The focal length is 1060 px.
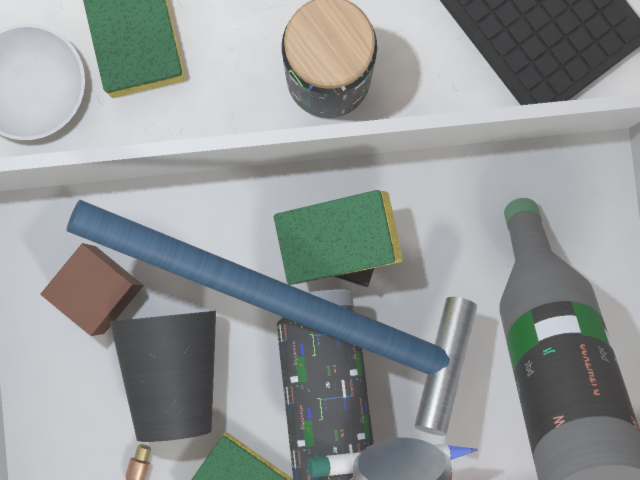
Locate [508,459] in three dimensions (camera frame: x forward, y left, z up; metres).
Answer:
(0.932, -0.166, -0.193)

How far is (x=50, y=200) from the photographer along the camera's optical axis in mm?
945

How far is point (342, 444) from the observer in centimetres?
82.2

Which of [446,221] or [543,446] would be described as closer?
[543,446]

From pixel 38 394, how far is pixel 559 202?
0.492m

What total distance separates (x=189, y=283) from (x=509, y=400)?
0.988ft

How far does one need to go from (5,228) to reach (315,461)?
1.173ft

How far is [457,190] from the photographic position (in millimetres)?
945

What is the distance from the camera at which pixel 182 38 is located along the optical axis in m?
0.956

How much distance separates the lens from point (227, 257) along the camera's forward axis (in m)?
0.942

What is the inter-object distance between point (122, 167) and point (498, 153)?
33.1 cm

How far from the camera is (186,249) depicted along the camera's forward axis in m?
0.773

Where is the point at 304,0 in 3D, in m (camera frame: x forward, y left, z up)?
(0.958, 0.014, 0.216)

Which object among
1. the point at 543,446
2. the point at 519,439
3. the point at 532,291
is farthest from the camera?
the point at 519,439

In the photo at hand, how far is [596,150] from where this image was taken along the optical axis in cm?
94.7

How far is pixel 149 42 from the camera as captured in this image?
3.035 feet

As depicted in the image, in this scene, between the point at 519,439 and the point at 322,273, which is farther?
the point at 519,439

